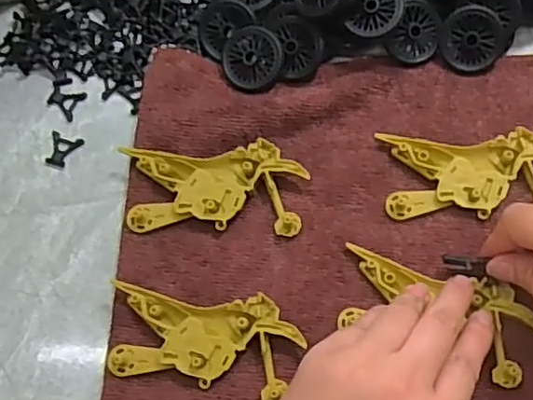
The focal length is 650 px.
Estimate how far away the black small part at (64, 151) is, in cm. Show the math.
Opposite edges: (58, 132), (49, 165)
Physical size ≈ 2.1 cm
Size in pixels = √((58 − 49)² + (165 − 132)²) = 34 px
Distance = focal length × physical size / size in pixels = 650 × 2.1 / 34 = 40.1 cm
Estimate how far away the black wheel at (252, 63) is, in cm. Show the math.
Opposite edges: (252, 25), (252, 93)
Physical size ≈ 4.1 cm
Size in pixels = 93 − 25 = 68 px
Distance = focal length × physical size / size in pixels = 650 × 4.1 / 68 = 39.2 cm
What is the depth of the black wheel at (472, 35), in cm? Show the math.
Opposite edges: (472, 4), (472, 74)
Physical size ≈ 4.2 cm
Size in pixels = 74 − 4 = 70 px
Distance = focal length × physical size / size in pixels = 650 × 4.2 / 70 = 39.0 cm
